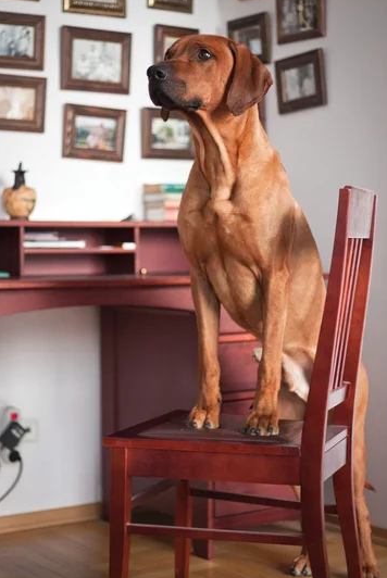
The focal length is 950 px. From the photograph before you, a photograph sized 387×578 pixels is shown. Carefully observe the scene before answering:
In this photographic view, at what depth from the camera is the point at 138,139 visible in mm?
4054

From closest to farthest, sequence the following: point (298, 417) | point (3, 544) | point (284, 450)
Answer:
point (284, 450)
point (298, 417)
point (3, 544)

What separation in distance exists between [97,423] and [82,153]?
1.11m

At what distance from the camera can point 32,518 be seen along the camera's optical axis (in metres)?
3.77

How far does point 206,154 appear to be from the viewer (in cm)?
245

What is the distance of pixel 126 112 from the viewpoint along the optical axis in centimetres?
399

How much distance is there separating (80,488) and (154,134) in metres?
1.52

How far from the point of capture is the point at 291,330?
265cm

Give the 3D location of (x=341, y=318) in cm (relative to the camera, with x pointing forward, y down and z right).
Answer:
(239, 7, 37)

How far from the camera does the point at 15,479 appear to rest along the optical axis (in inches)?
147

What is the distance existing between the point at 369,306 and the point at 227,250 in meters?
1.21

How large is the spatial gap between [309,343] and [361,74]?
1.31 m

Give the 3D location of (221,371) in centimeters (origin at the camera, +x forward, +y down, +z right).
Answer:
(331, 29, 10)

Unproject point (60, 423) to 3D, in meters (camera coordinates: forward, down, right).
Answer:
(3.86, 0.54, -0.54)

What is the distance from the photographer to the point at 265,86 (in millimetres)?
2375

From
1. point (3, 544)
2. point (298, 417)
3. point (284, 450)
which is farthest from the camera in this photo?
point (3, 544)

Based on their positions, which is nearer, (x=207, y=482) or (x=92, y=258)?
(x=207, y=482)

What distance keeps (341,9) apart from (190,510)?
1988mm

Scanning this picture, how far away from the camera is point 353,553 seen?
8.45ft

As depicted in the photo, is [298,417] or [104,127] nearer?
[298,417]

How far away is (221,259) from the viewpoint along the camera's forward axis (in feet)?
8.21

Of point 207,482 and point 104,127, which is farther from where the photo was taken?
point 104,127

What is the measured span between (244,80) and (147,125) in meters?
1.72
